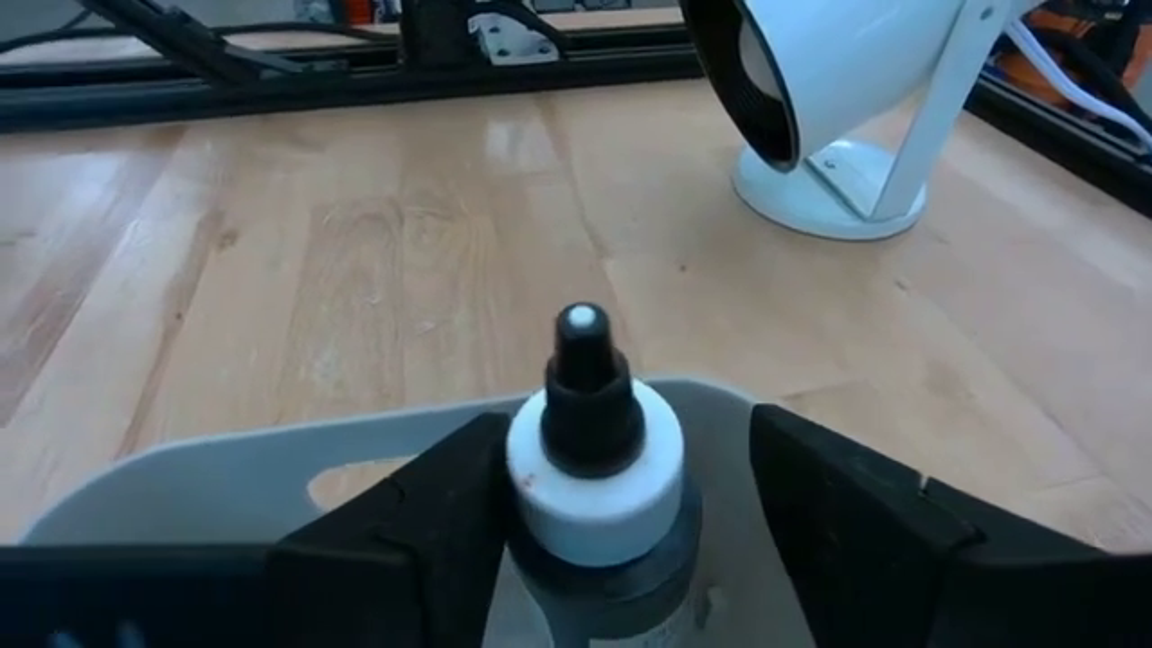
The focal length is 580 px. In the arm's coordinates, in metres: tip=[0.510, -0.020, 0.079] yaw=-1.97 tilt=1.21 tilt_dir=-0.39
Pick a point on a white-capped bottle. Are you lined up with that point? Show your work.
White-capped bottle: pixel (591, 449)
Spot straight below the gripper: (620, 618)
Error right in the image ≈ -0.008 m
Error up in the image ≈ -0.020 m, ignoring height (the point only appears above the landing spot because of the viewpoint)
Image right, in the arm's axes = (cos(yaw), sin(yaw)) = (cos(-1.97), sin(-1.97)) = (-0.389, -0.921)
Image up, in the arm's axes = (-sin(yaw), cos(yaw)) = (0.921, -0.389)
Move = error right · image right + error up · image up = -0.008 · (-0.389, -0.921) + (-0.020) · (0.921, -0.389) = (-0.015, 0.015) m
New position = tip + move = (0.510, -0.020) + (-0.015, 0.015) = (0.495, -0.005) m
Length of the move = √((-0.015)² + 0.015²) = 0.021 m
Lined up (within 0.02 m)? 0.021 ≥ 0.02, so no
